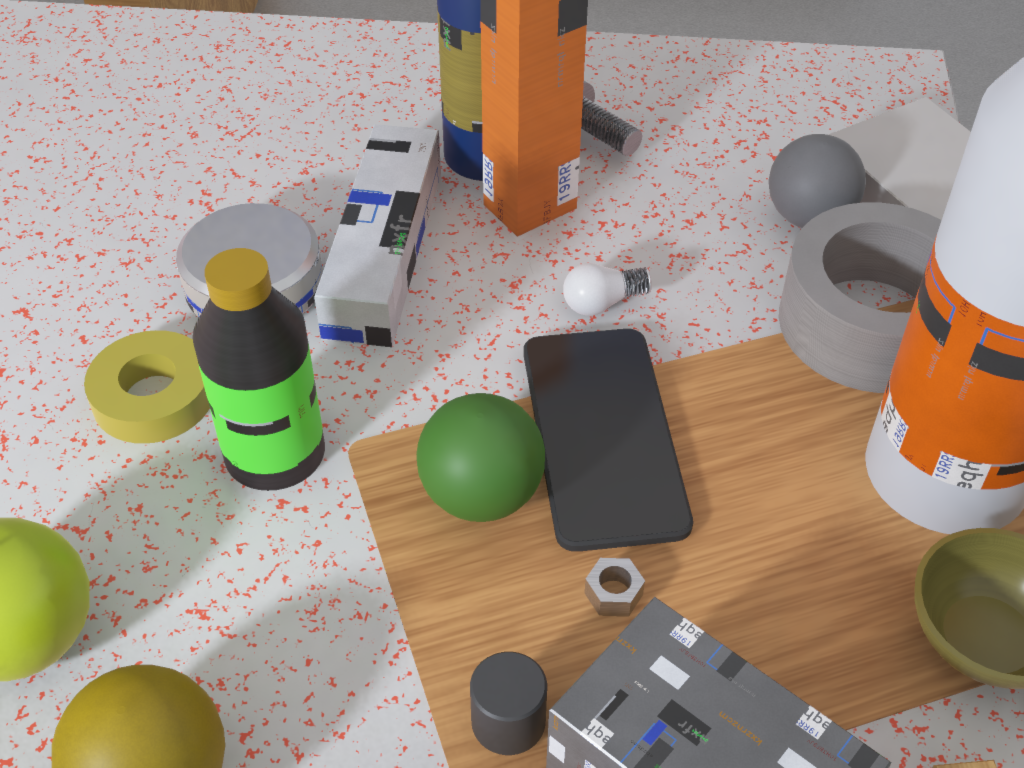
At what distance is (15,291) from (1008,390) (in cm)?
57.6

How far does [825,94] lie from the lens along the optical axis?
3.092ft

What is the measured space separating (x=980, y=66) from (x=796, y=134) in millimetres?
1382

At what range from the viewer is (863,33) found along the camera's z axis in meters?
2.19

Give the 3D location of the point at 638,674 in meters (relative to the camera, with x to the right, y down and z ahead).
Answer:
(0.054, 0.125, 0.561)

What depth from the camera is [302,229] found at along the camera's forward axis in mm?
792

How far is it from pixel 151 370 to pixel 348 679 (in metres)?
0.23

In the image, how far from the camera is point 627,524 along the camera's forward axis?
2.228ft

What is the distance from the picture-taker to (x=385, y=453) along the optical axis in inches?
28.35

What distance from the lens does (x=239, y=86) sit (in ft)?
3.10

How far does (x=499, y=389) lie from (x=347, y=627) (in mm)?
174

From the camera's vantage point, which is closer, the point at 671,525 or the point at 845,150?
the point at 671,525

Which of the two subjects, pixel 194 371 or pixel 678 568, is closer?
pixel 678 568

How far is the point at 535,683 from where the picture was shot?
1.927 feet

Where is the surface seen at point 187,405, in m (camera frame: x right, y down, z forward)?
(-0.179, 0.012, 0.720)

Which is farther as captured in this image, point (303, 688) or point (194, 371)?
point (194, 371)

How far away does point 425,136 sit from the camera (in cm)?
84.8
